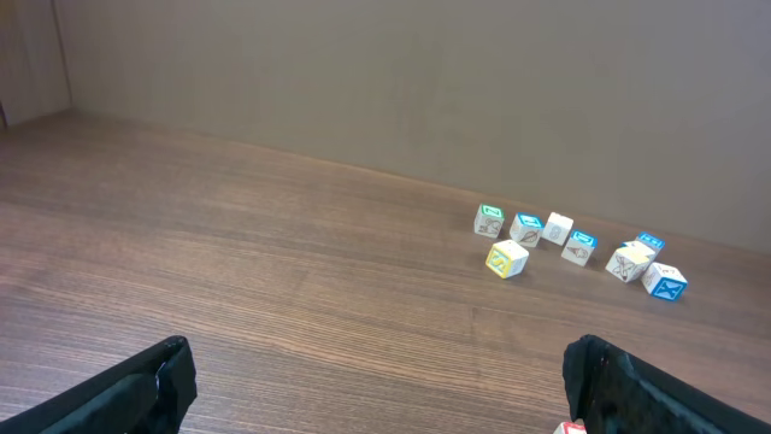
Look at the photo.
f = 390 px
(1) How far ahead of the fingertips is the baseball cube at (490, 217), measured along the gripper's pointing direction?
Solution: 37.7 cm.
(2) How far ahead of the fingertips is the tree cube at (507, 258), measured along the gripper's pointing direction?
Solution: 29.3 cm.
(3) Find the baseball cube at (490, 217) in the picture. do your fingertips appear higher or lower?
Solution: Lower.
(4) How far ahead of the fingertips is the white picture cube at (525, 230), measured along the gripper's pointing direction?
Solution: 36.8 cm.
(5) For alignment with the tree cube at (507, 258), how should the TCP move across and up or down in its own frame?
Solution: Right 13.1 cm / down 15.5 cm.
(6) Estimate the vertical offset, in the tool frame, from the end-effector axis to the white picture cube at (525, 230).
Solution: Down 16.1 cm.
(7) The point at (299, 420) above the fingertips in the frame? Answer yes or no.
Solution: No.
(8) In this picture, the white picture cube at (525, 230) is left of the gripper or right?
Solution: Right.
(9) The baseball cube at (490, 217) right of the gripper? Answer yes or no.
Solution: Yes.
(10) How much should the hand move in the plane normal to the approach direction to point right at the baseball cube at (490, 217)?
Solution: Right 13.1 cm / down 14.6 cm.
